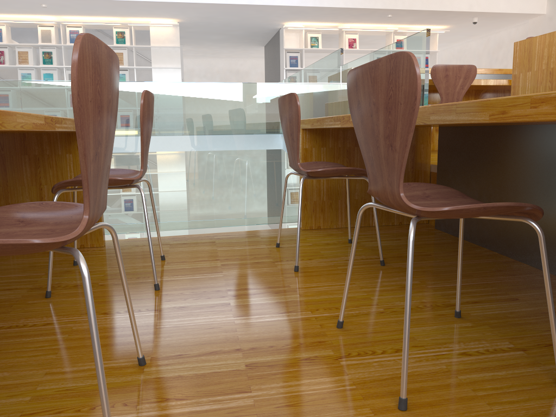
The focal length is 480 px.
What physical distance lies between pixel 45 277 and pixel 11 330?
0.53 metres

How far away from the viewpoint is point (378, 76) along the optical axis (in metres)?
0.99

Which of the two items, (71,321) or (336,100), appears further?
(336,100)

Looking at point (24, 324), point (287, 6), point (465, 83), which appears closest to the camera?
point (24, 324)

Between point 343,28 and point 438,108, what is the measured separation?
7.64 m

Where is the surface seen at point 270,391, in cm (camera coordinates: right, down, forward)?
(-2, 39, 103)

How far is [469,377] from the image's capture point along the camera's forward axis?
42.3 inches

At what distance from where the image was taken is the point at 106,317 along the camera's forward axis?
1452mm

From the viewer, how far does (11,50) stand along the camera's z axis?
766 cm

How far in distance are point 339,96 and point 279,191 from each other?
2.04ft

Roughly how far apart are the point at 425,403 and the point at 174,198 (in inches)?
71.9

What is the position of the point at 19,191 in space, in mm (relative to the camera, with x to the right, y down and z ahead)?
(-1204, -77, 2241)

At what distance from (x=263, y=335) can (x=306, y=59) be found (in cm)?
1176

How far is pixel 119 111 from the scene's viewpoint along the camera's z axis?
7.86 feet

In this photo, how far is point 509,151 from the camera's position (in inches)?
79.8

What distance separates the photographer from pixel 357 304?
1.53 metres

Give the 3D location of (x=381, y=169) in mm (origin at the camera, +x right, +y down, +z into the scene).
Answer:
(231, -87, 1075)

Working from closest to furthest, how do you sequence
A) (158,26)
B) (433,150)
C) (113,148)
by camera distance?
(113,148)
(433,150)
(158,26)

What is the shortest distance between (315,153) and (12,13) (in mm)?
6700

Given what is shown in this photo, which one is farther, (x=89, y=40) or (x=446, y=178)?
(x=446, y=178)

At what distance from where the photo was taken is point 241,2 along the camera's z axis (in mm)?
6854

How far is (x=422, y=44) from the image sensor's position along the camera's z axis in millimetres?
2805

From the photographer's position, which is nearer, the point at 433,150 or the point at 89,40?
the point at 89,40
